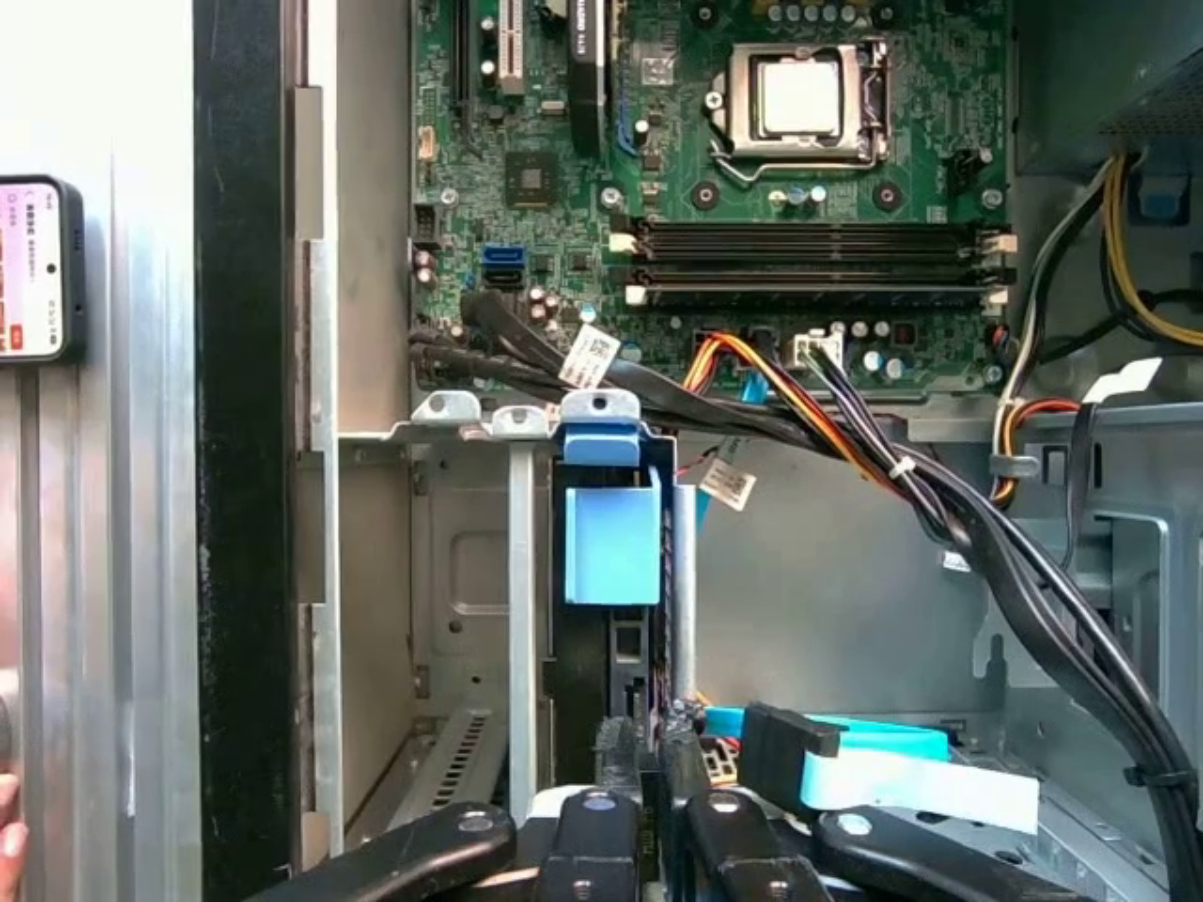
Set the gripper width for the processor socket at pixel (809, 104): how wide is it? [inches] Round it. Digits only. 2
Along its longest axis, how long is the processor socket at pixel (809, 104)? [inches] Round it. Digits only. 3
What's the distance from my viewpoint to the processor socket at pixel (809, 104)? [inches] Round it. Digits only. 12
